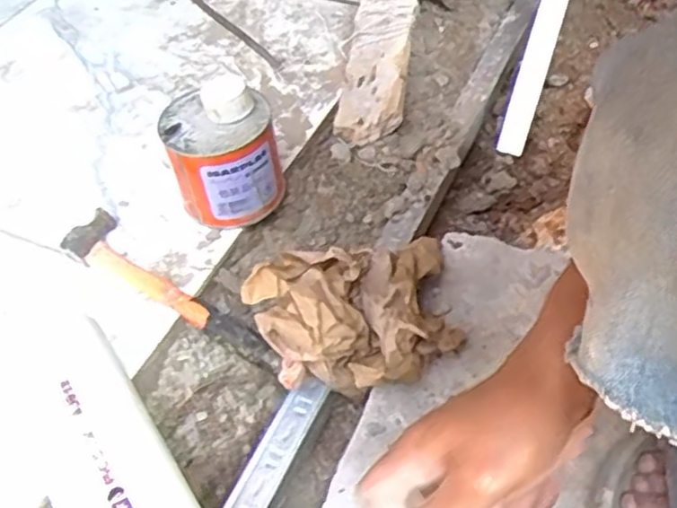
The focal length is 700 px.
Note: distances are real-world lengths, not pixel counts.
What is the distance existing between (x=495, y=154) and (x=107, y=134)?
17.07 inches

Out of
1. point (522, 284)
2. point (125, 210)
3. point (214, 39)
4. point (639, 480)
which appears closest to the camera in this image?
point (639, 480)

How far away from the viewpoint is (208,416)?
60.5 cm

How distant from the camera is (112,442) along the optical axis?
0.43 m

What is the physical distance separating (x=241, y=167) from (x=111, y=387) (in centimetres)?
22.2

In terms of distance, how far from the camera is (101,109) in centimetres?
78.7

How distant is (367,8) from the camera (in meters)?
0.79

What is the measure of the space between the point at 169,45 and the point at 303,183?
0.31m

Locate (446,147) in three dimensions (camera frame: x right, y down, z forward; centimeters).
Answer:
(11.1, -10.9, 71.5)

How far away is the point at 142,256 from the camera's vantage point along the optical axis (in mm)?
630

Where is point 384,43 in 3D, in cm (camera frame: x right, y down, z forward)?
(5.1, -23.1, 76.4)

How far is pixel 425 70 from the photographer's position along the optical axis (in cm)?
81.5

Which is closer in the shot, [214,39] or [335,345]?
[335,345]

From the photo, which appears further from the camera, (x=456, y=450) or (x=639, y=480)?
(x=639, y=480)

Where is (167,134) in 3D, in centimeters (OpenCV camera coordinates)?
(-14.9, -10.4, 60.6)

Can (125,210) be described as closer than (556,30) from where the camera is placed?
Yes

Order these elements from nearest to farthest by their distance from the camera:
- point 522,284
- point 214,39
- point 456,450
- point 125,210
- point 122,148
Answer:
1. point 456,450
2. point 522,284
3. point 125,210
4. point 122,148
5. point 214,39

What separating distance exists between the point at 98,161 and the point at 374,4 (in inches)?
13.91

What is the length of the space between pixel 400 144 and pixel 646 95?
52.7 centimetres

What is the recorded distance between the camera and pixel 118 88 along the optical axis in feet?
2.66

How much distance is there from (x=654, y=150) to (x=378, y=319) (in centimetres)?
33.5

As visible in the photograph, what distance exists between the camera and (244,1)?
0.92 m

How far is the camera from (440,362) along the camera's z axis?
566 millimetres
